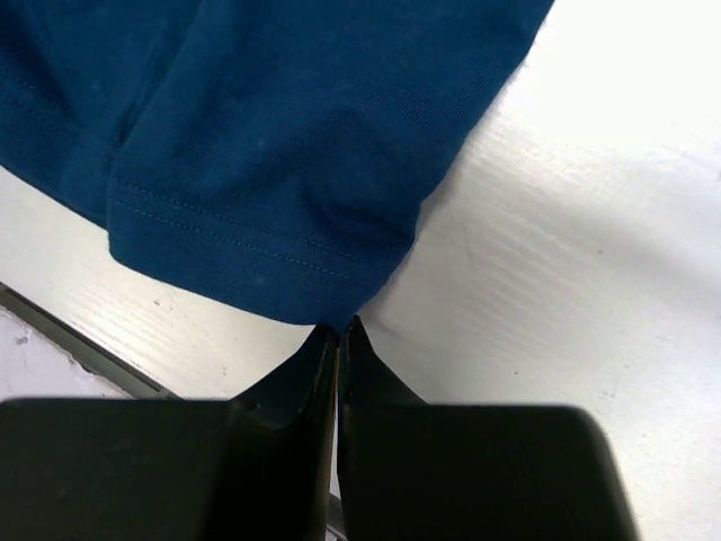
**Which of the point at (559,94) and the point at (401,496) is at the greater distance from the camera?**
The point at (559,94)

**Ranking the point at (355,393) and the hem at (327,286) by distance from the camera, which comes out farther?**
The hem at (327,286)

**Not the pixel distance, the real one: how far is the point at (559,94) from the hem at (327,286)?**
8.3 centimetres

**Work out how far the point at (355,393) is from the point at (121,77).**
13.1 centimetres

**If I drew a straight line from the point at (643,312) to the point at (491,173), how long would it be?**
5.9 centimetres

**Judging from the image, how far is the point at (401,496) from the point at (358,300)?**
10.9 centimetres

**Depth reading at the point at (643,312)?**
12.4 centimetres

